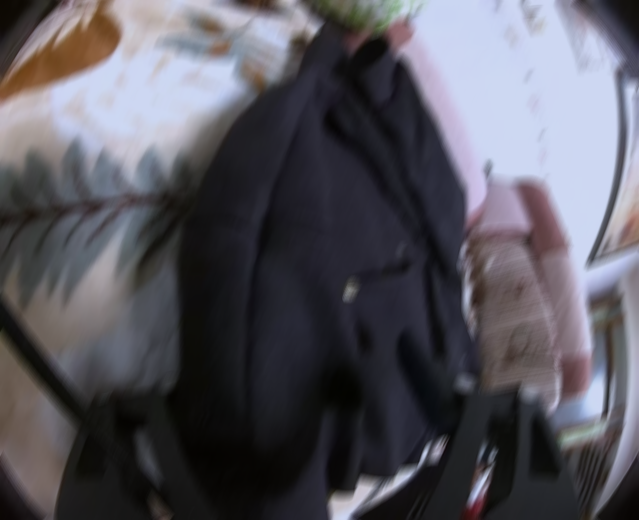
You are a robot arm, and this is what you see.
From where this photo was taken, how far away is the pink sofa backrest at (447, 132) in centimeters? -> 51.9
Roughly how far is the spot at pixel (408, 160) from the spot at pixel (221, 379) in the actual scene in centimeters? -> 26.1
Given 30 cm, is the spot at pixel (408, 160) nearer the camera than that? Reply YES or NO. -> YES
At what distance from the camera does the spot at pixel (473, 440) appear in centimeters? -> 4.3
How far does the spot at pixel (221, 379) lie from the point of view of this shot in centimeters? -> 6.9
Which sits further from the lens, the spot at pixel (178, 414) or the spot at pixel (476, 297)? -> spot at pixel (476, 297)
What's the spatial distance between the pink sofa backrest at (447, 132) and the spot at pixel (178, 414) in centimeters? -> 73.0
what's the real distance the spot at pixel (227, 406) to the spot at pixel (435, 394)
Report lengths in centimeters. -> 6.9
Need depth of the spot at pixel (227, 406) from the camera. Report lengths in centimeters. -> 6.6
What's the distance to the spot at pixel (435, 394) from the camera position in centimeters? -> 6.8
